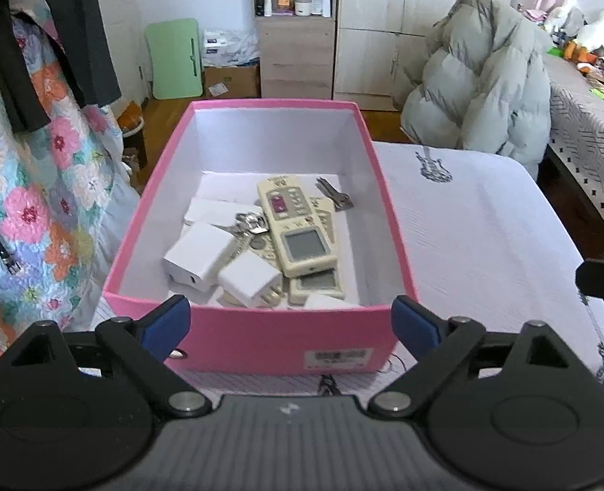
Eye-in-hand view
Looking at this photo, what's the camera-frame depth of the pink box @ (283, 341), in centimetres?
23.6cm.

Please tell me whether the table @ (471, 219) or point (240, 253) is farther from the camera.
I'd go with the table @ (471, 219).

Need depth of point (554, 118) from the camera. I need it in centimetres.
83.7cm, roughly.

